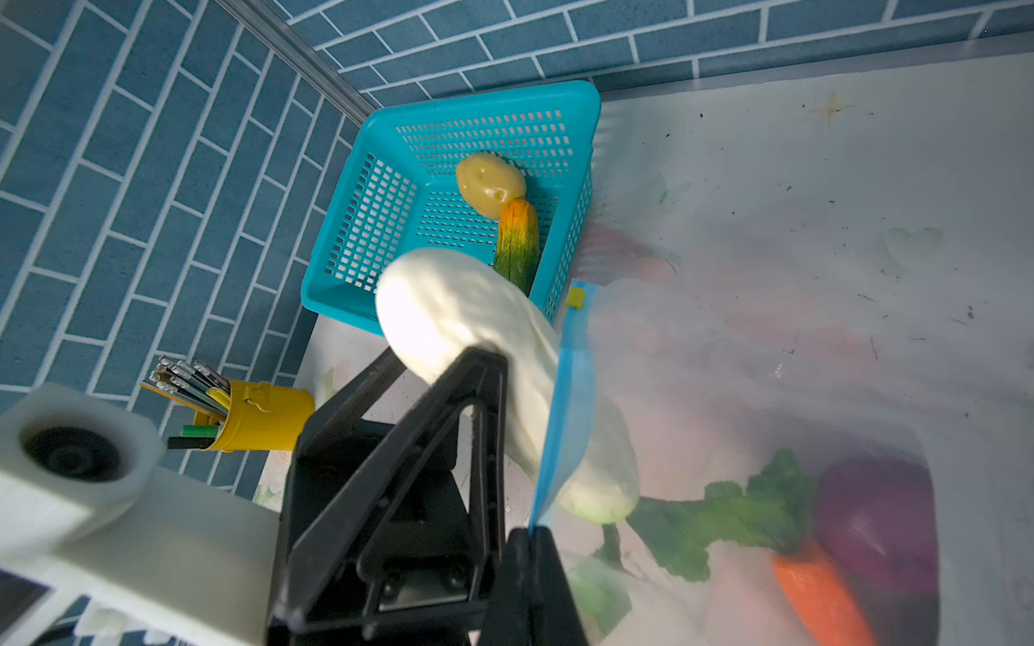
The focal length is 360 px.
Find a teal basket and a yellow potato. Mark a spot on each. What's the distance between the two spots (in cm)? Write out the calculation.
Teal basket: at (400, 209), depth ≈ 54.4 cm
Yellow potato: at (490, 180), depth ≈ 40.6 cm
Offset across the image ≈ 14.9 cm
Depth offset = 54.4 - 40.6 = 13.8 cm
Total distance = √(offset across the image² + depth offset²) = √(14.9² + 13.8²) = 20.3 cm
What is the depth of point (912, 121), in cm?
29.9
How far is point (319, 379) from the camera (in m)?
0.59
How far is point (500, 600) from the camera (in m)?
0.07
